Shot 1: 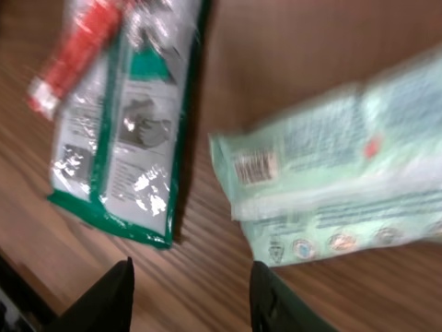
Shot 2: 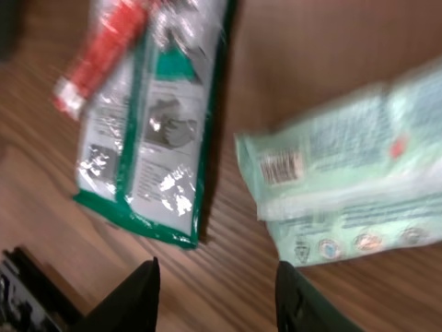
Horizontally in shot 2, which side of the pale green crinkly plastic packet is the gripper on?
left

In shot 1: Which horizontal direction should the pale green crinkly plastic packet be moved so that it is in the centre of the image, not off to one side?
left

